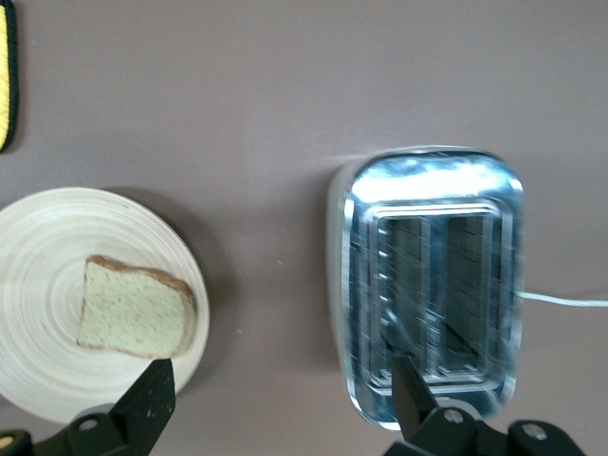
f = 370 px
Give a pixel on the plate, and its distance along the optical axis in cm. (37,314), 48.1 centimeters
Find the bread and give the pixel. (134,318)
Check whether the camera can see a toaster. Yes
